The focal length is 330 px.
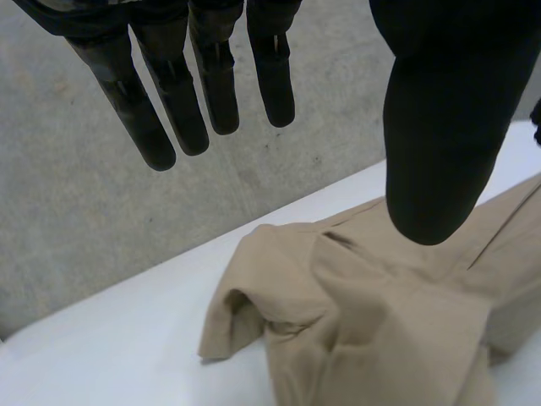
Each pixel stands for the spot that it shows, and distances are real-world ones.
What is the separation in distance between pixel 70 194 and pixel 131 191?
115 millimetres

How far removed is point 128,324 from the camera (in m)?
0.554

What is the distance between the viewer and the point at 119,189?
69.8cm

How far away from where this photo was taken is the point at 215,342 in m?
0.363

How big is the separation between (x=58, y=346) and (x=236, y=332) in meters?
0.387

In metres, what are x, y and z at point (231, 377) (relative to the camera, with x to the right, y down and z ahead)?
(-0.046, 0.195, 0.375)

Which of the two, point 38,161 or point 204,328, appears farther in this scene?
point 38,161

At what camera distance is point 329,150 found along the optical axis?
0.846 metres

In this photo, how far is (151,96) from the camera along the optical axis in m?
0.687

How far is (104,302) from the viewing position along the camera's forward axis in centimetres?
66.2

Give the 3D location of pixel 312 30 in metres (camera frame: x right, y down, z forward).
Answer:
(0.097, -0.414, 0.777)

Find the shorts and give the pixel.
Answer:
(379,320)

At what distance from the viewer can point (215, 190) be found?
2.514ft

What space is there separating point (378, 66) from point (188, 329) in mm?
764

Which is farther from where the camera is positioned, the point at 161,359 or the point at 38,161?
the point at 38,161

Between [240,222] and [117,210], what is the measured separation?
271 millimetres

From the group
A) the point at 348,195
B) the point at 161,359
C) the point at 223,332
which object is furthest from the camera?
the point at 348,195

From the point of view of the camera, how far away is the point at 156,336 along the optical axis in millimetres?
497
